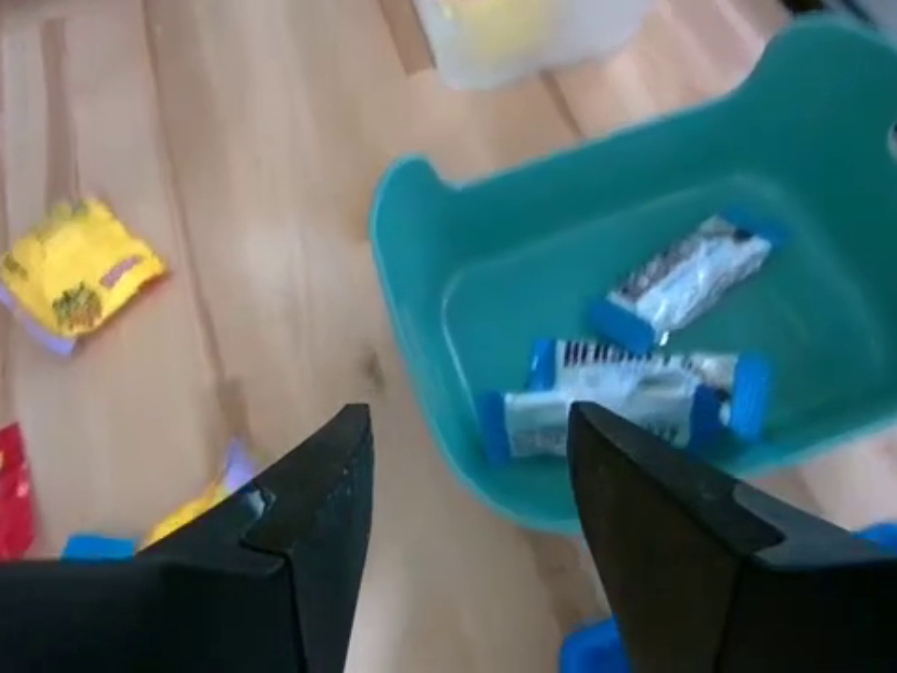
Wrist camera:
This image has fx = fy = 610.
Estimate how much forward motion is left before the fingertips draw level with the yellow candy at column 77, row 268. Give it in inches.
Approximately 7.6 inches
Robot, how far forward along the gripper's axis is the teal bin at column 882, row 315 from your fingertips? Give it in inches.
Approximately 5.4 inches
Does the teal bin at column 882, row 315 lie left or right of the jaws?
Right
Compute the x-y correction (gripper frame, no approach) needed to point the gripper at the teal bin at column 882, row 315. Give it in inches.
Right 6.8 inches and down 0.9 inches
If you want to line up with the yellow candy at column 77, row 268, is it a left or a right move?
Left
